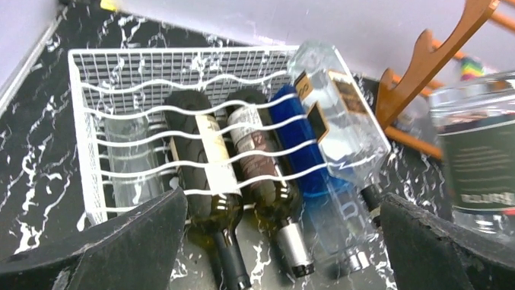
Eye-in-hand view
Input: How far is the bottle at 214,209 from the end of the gripper fingers?
[A] 174 millimeters
[B] 286 millimeters
Output: [B]
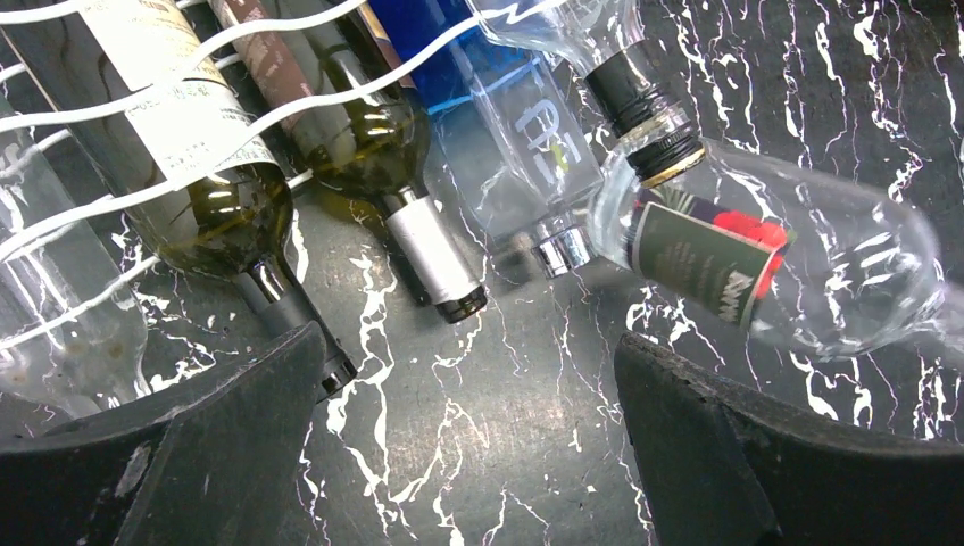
Input: How far is the dark green wine bottle at 94,54 from the end of the gripper fingers?
[A] 209 millimeters
[B] 523 millimeters
[C] 825 millimeters
[D] 331 millimeters
Output: [A]
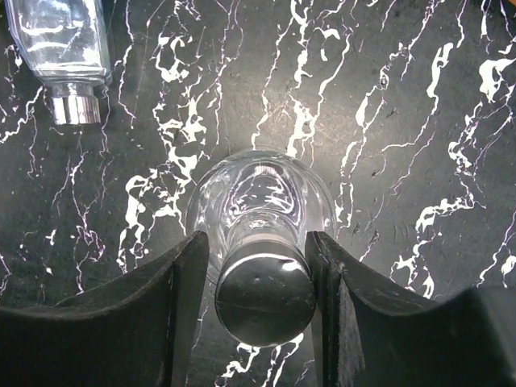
Input: How far is the silver cap at 76,108 from the end of the gripper fingers?
[A] 119 millimeters
[B] 207 millimeters
Output: [B]
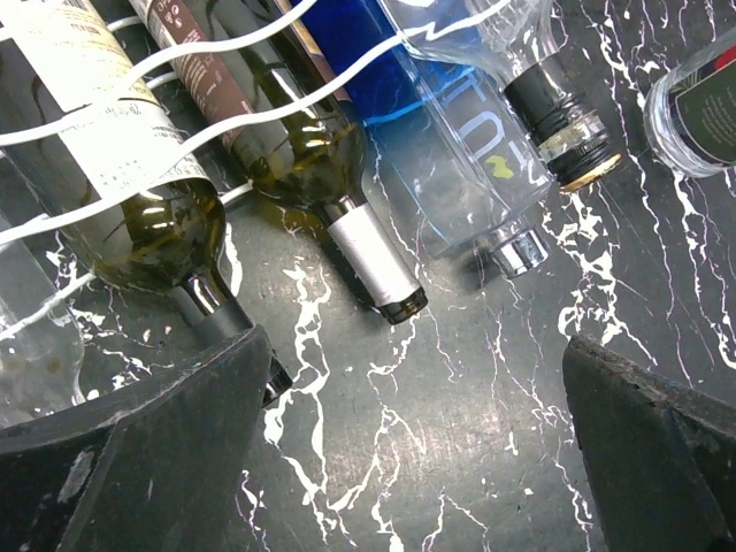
Input: How far is the black cap at 549,100 from the end of the gripper fingers?
[A] 225 millimeters
[B] 120 millimeters
Output: [B]
